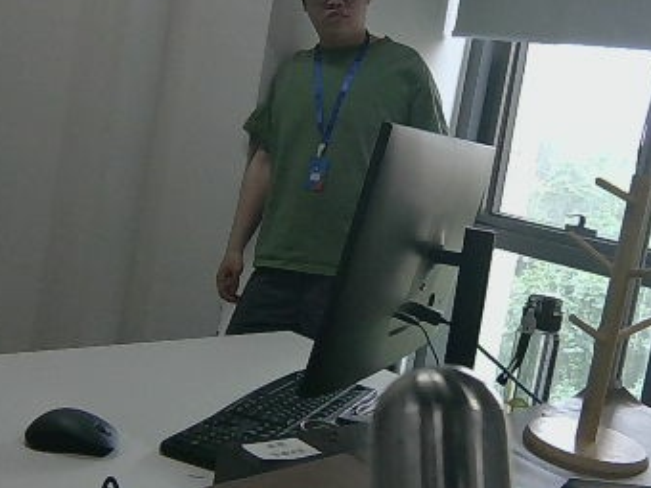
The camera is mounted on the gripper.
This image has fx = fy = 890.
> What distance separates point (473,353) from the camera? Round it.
~4 feet
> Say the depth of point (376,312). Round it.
~4 feet
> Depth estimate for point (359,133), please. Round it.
~7 feet
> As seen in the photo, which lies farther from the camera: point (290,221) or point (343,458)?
point (290,221)
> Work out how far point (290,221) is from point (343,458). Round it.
~5 feet
